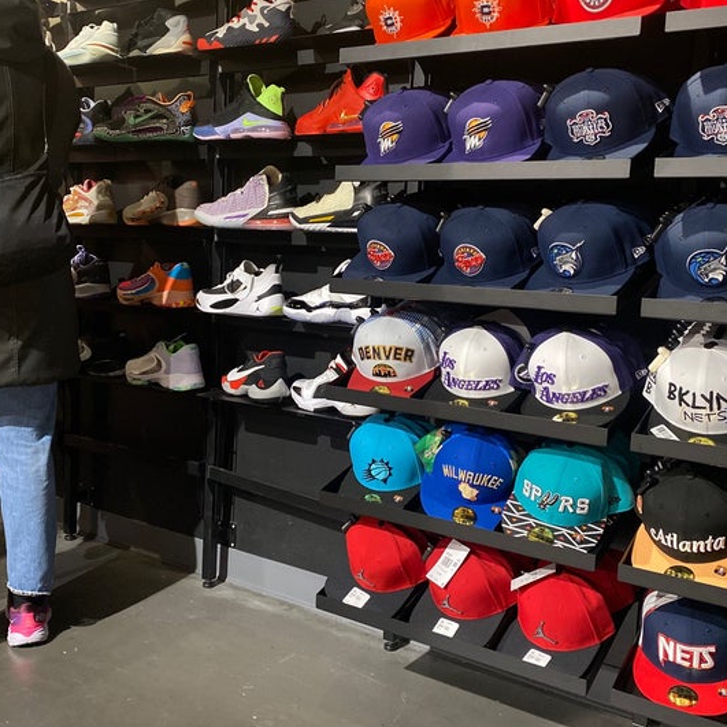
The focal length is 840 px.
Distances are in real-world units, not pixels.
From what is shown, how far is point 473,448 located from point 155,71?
1.87 meters

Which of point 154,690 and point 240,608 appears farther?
point 240,608

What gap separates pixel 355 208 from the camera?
8.06ft

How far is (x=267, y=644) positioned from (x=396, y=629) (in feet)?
1.72

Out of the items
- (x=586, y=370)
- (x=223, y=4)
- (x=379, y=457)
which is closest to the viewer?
(x=586, y=370)

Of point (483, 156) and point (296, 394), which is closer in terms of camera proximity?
point (483, 156)

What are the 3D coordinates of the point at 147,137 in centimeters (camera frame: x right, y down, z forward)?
(-74, -77, 286)

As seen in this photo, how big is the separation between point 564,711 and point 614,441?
0.75m

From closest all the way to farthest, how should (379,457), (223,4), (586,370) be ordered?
(586,370), (379,457), (223,4)

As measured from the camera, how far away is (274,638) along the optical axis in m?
2.61

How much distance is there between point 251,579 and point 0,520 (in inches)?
46.5

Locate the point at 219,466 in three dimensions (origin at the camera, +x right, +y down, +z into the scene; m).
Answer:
(-0.51, 0.36, 2.96)

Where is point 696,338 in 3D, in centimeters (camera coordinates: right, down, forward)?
(74, -5, 189)

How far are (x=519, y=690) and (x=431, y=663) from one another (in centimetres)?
27

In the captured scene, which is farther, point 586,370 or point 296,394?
point 296,394

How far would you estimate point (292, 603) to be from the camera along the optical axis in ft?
9.39

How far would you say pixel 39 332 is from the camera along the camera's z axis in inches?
93.1

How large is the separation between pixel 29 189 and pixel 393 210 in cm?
97

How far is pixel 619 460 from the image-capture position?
2.06 meters

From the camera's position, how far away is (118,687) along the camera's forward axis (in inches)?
90.9

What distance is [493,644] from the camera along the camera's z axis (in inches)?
85.3

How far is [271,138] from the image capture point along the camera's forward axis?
260 centimetres

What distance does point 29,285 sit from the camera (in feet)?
7.66
